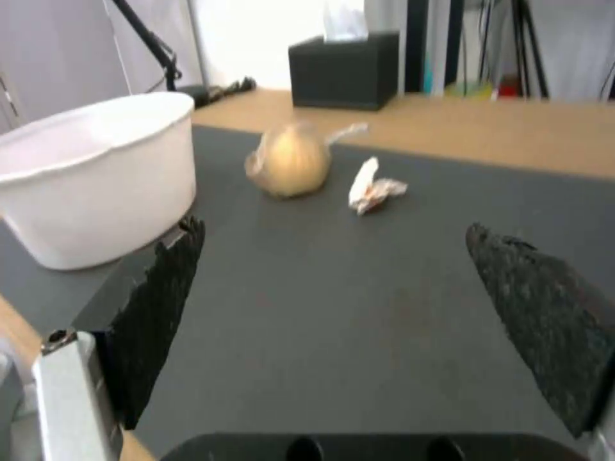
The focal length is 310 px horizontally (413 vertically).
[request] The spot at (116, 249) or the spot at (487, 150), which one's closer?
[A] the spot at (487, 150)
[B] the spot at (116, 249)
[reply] [B]
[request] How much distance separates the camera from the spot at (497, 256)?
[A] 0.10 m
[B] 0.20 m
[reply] [A]
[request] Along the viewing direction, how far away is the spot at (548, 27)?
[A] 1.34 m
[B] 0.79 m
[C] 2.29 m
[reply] [C]
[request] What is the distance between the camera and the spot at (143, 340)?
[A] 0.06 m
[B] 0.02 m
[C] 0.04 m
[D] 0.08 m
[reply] [D]
